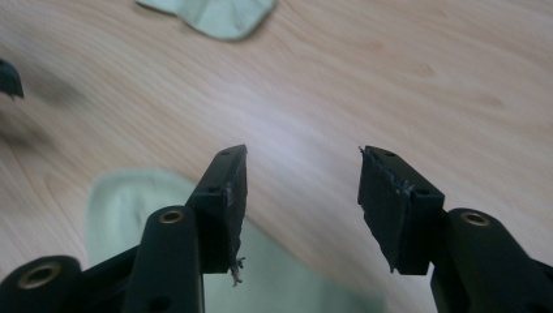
### How much is the distance from the point at x=277, y=295 to the sock at pixel x=131, y=215? I need it in millimeters. No need to be exact. Format: JSON
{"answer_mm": 94}

### How much is the distance from the point at x=449, y=274 to the point at x=155, y=201? I need it in millimeters. No need to be exact. Format: JSON
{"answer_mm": 154}

### How much is the distance from the point at x=158, y=258 to the point at x=484, y=16? I need it in millimeters. No need to be exact. Format: JSON
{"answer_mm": 293}

### How much is the distance from the point at x=37, y=127 to the point at x=249, y=38? I need it in millimeters. No need to be exact. Format: JSON
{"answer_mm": 168}

### closer one? the sock at pixel x=131, y=215 / the point at x=484, y=16
Format: JSON
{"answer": "sock at pixel x=131, y=215"}

### Looking at this photo, what's the depth of the point at x=158, y=258? I need it in millimeters. No need to be exact. Format: JSON
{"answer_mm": 56}

### How far does the point at x=449, y=274 lie from the point of view of this shot? I need it in millimeters. No need to be exact. Format: JSON
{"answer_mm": 63}

